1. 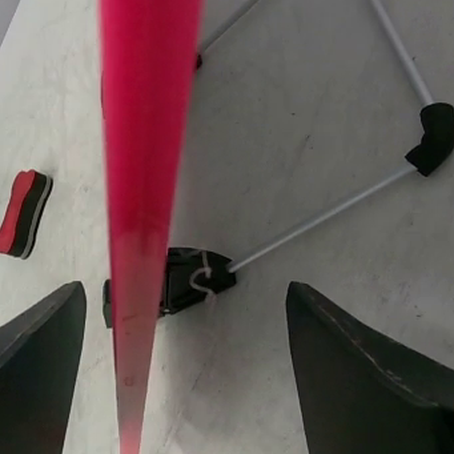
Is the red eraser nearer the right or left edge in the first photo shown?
Left.

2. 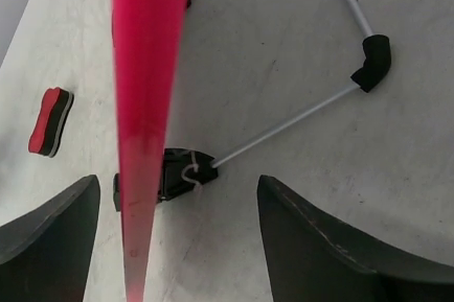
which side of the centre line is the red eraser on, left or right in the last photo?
Left.

